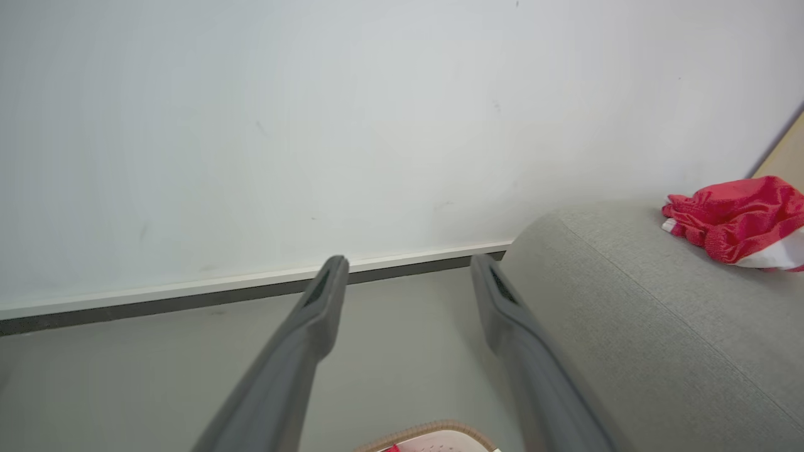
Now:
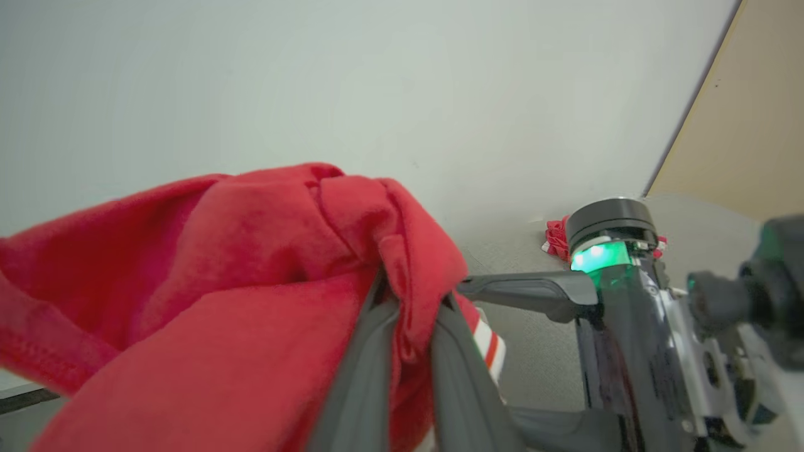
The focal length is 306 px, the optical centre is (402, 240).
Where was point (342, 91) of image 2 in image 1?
out of view
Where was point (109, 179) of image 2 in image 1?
[126, 54]
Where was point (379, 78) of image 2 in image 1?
out of view
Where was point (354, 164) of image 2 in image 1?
[428, 82]
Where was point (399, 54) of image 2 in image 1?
out of view
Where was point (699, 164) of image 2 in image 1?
out of view
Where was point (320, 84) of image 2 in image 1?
out of view
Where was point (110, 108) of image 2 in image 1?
out of view
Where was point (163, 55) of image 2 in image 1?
out of view
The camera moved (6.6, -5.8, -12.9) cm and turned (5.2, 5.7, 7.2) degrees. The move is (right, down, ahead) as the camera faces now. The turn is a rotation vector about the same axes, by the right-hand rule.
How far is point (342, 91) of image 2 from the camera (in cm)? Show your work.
Match in image 1: out of view, so can't triangulate
Depth ≈ 59.1 cm
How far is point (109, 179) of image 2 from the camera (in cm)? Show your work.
Match in image 1: (126, 54)
Lens distortion: too large to triangulate
Depth ≈ 47.2 cm
